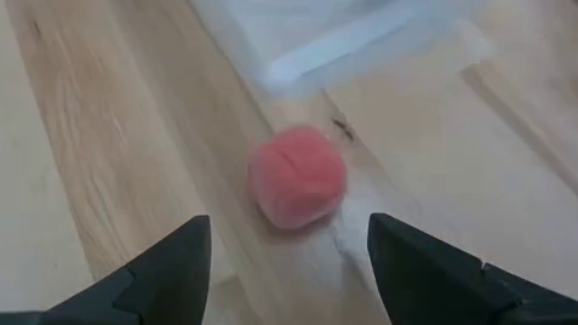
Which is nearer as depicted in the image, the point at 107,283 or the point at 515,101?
the point at 107,283

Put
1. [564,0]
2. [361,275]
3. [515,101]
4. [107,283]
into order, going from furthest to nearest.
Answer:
1. [564,0]
2. [515,101]
3. [361,275]
4. [107,283]

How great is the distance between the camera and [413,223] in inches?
5.33

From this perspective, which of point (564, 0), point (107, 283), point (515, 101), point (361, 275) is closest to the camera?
point (107, 283)

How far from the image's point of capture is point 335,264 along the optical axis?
12.9 cm

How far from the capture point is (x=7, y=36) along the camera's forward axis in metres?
0.167

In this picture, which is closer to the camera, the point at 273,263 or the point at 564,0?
the point at 273,263

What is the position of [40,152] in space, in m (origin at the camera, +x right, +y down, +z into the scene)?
(-0.096, -0.004, 0.144)

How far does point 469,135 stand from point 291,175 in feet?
0.238

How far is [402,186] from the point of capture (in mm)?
141

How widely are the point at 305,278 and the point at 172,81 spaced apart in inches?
3.65

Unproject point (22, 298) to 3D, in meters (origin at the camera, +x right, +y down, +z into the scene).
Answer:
(-0.088, 0.045, 0.122)

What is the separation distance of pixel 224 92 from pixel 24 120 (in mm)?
82

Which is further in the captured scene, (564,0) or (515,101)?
(564,0)

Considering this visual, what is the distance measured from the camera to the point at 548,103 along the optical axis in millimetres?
155

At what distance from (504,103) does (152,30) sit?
146mm

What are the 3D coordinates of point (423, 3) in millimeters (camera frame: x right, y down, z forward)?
(57, -68, 174)

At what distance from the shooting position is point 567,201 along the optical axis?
0.139 meters

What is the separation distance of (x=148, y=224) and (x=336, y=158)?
0.068 meters

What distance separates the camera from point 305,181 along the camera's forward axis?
0.118 meters

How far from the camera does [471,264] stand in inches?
3.02

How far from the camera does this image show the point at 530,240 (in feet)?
0.439

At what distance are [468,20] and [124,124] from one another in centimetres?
14.8
